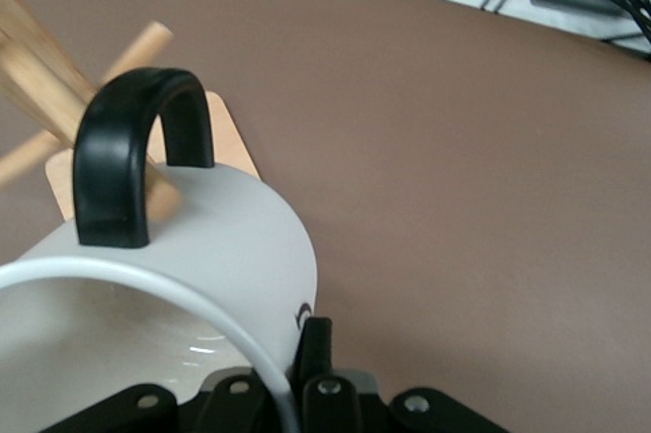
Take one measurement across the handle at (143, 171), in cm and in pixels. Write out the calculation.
Real size ≈ 4.3 cm
Edges: (143, 66), (143, 245)
Size in pixels = 245 - 66 = 179 px
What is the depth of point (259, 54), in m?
0.495
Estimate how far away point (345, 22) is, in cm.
51.1
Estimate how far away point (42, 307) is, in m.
0.153
